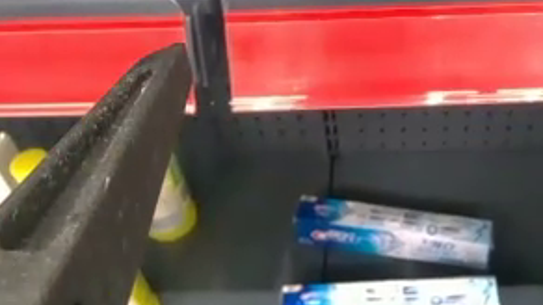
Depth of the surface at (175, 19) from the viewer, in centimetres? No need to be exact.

25 cm

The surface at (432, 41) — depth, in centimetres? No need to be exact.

23 cm

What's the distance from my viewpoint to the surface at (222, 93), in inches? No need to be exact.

10 in

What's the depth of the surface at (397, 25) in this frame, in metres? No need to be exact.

0.23 m

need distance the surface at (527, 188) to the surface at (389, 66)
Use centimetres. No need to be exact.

47 cm

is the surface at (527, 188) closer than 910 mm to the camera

Yes

